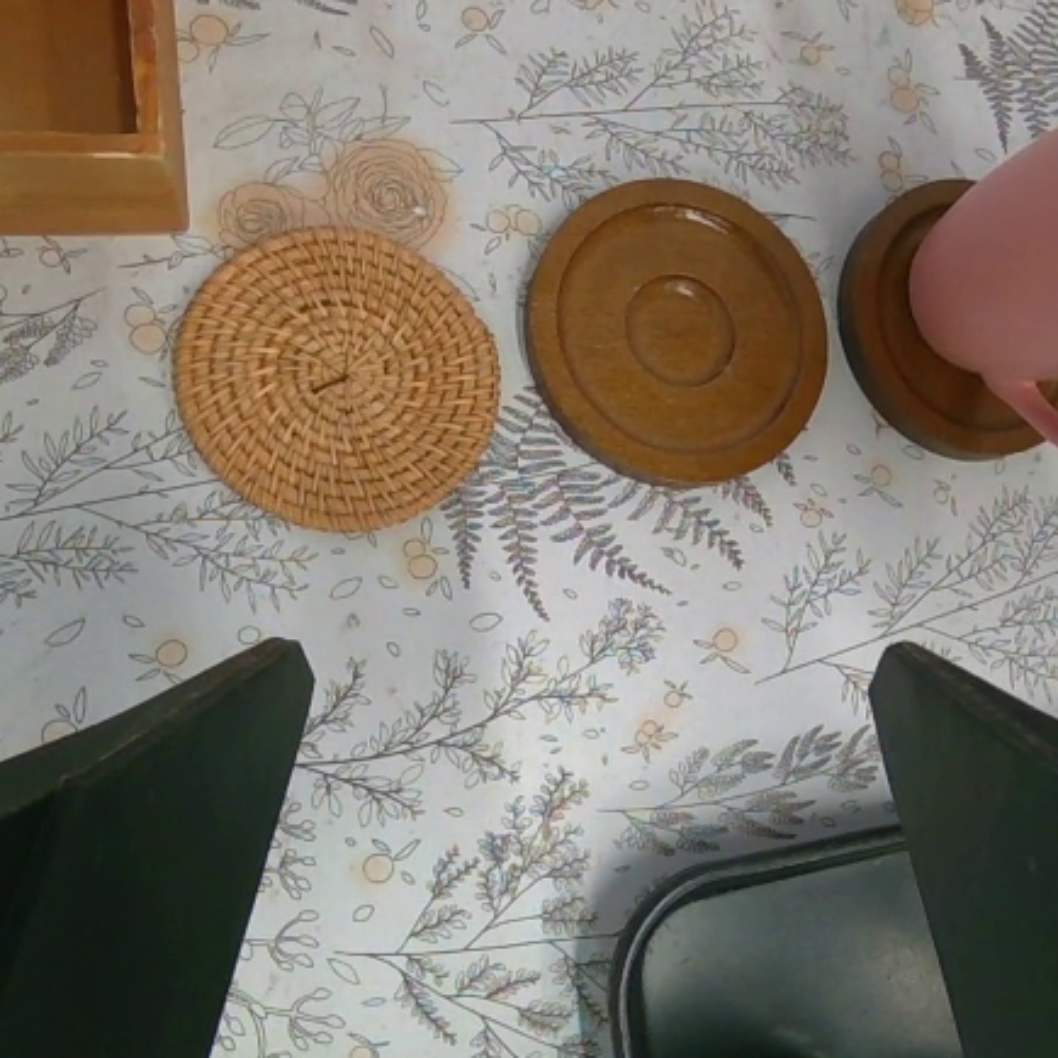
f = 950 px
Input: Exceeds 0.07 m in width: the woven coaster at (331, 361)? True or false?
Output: true
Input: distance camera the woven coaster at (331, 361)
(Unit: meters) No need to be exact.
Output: 0.30 m, roughly.
